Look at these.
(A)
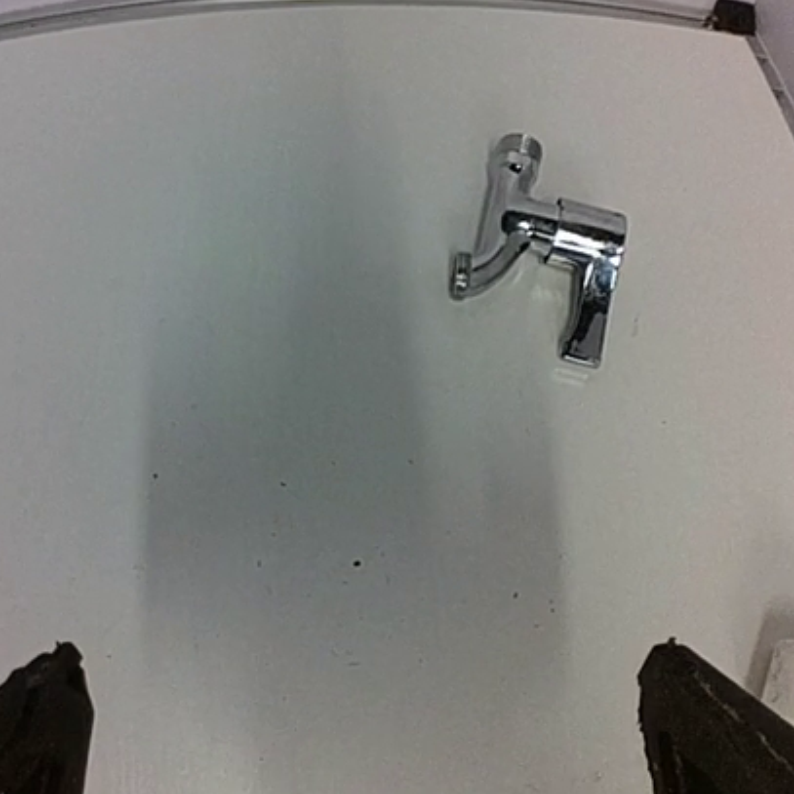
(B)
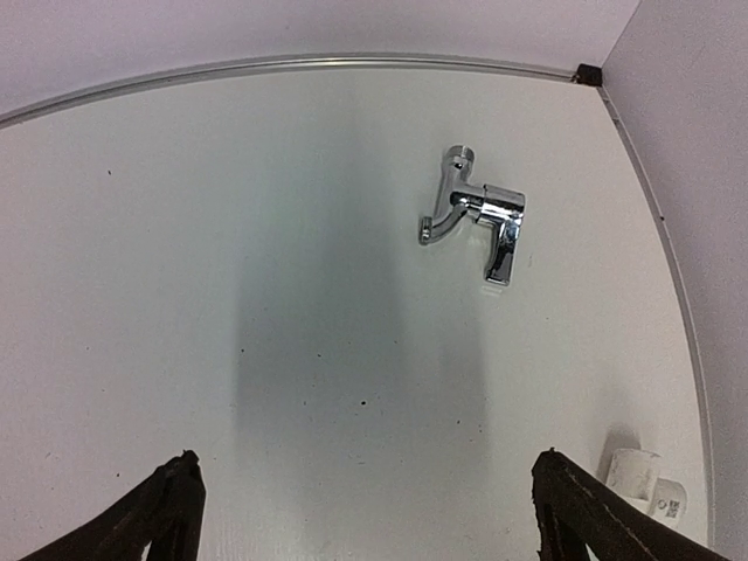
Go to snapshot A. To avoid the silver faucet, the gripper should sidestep left.
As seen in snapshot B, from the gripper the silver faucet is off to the right.
